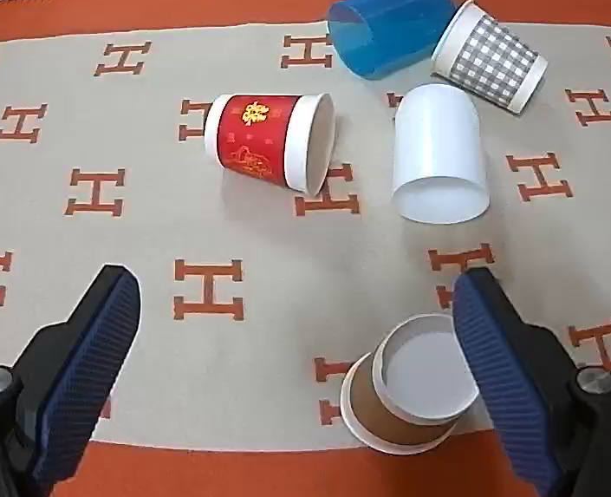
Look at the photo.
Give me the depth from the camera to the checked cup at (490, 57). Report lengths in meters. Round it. About 0.39 meters.
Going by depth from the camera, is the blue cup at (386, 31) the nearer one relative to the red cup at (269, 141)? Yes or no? no
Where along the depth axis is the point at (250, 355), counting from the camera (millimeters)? Maybe 341 millimeters.
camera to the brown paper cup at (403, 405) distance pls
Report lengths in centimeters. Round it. Close to 25 centimeters.
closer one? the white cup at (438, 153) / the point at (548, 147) The white cup at (438, 153), by the look of it.
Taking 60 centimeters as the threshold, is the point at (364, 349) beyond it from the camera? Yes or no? no
